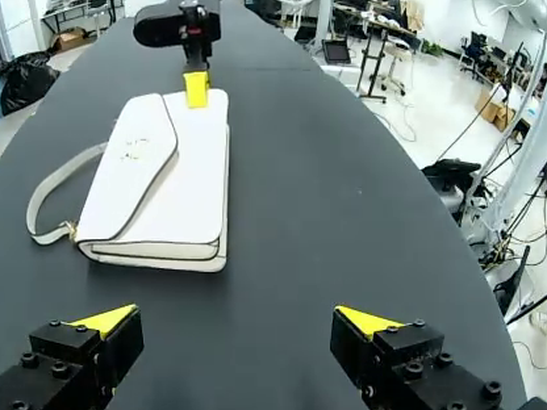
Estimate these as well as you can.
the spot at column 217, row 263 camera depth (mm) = 211
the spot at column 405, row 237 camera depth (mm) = 301
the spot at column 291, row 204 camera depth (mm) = 312
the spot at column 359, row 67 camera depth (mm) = 1972
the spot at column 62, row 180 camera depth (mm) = 296
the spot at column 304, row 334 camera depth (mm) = 217
